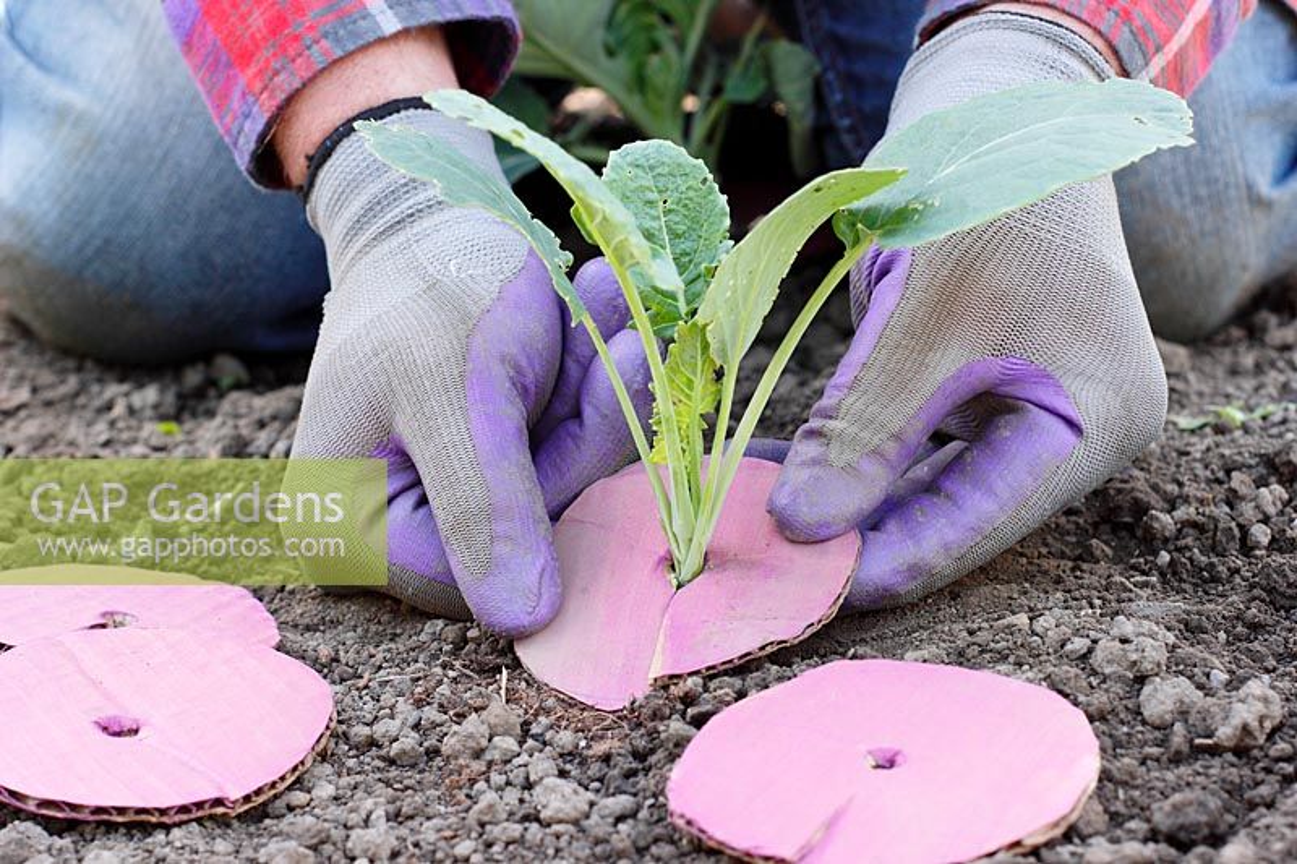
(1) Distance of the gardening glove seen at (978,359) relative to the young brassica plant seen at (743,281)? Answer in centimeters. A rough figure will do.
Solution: 11 cm
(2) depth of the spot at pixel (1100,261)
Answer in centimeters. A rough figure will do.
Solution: 70 cm
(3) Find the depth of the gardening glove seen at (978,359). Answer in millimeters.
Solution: 684 mm
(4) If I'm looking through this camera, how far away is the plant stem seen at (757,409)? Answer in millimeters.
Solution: 644 mm
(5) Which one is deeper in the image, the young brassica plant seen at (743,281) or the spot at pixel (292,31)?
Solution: the spot at pixel (292,31)
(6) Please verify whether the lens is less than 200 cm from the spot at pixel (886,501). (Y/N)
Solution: Y
